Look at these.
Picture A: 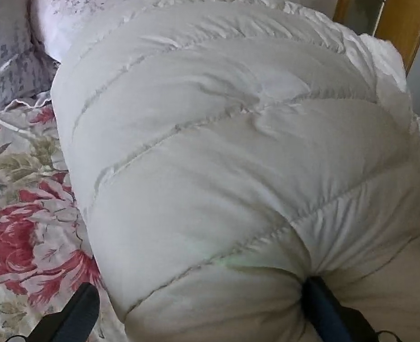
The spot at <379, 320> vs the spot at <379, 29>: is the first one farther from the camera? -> No.
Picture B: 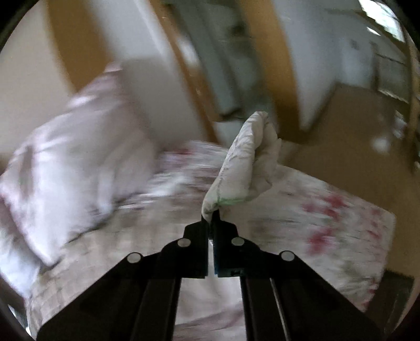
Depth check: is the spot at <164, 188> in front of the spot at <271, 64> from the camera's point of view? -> Yes.
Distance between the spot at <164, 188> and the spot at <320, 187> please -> 12.6 in.
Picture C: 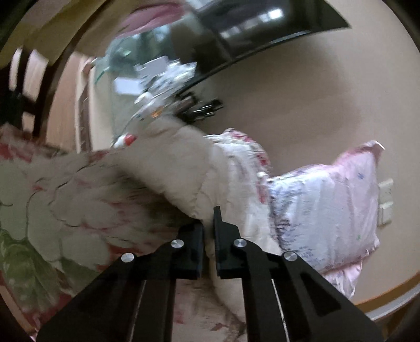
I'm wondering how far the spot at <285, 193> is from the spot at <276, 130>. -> 9.6 in.
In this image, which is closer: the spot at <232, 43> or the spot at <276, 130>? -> The spot at <232, 43>.
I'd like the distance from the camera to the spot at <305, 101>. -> 17.7 in.
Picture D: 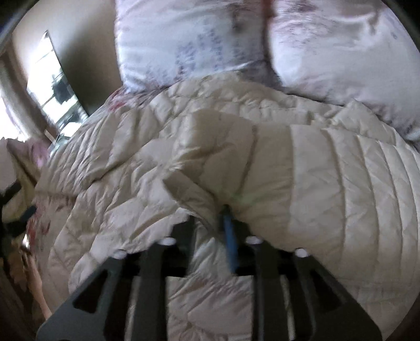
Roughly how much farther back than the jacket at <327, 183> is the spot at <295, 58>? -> 2.2 in.
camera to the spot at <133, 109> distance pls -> 10.1 in.
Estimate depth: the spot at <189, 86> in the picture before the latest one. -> 19.2 in.
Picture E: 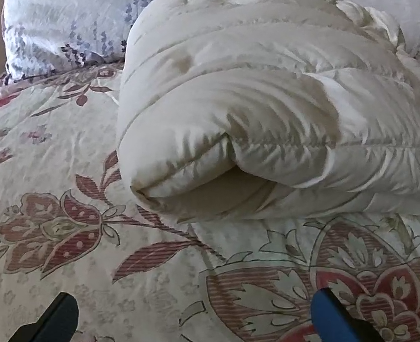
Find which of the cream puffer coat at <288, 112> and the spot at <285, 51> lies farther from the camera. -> The spot at <285, 51>.
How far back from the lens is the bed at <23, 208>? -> 6.8 in.
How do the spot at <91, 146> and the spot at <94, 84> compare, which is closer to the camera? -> The spot at <91, 146>.
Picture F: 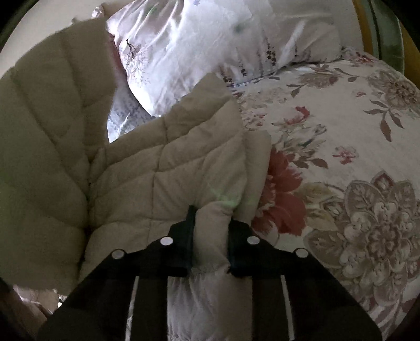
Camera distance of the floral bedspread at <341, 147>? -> 4.9 in.
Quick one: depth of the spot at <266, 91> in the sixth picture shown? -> 9.7 in.
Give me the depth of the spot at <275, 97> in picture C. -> 19.7 in.
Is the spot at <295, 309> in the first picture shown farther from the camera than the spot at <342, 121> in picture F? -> No.
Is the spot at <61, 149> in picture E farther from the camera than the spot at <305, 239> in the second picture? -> Yes.
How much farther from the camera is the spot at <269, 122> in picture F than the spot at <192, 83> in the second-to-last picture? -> 2.8 in.
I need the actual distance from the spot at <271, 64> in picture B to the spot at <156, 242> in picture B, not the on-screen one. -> 53.8 in.
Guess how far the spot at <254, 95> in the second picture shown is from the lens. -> 46.6 in.
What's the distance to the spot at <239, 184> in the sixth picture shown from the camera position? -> 4.1 in.
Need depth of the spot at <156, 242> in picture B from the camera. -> 10.0 in.
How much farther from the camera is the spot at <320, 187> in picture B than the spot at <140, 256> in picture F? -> 6.0 in.
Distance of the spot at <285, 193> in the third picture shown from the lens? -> 15.6 in.
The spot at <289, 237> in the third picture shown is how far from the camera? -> 15.5 in.
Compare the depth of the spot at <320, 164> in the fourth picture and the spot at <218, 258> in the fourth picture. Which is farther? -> The spot at <320, 164> in the fourth picture.
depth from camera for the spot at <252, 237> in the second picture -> 8.1 in.
